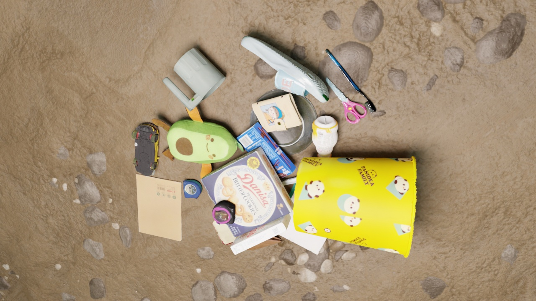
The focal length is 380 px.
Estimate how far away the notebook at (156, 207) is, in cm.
118.0
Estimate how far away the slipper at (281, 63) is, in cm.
89.4
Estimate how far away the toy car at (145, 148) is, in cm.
109.3
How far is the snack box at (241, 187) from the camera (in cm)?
99.3
